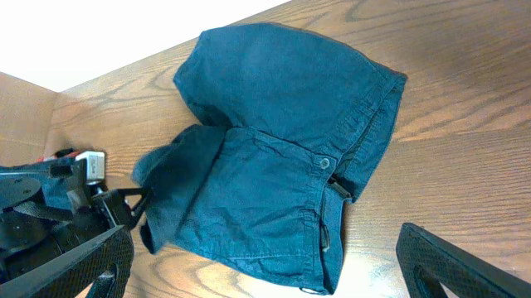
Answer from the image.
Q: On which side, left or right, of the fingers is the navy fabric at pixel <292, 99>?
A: right
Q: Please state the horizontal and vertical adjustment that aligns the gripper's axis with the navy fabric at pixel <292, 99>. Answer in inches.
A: 2.1 right; 2.2 down
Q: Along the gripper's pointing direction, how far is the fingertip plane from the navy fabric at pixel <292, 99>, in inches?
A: 16.8
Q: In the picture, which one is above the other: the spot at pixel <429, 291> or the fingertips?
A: the fingertips
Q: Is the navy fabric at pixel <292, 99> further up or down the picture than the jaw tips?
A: up
